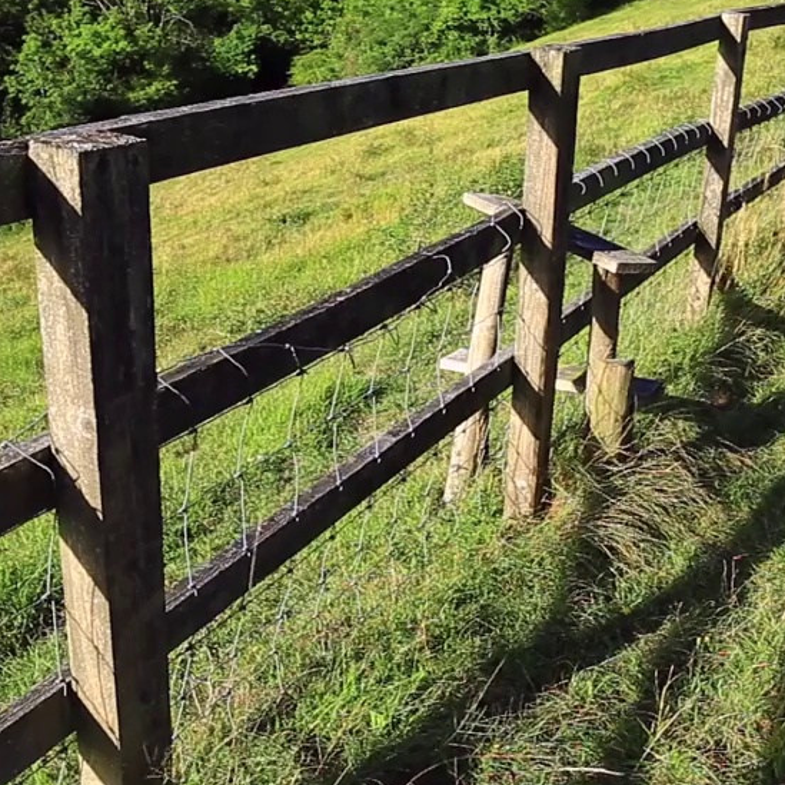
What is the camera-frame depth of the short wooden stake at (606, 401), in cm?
455.9
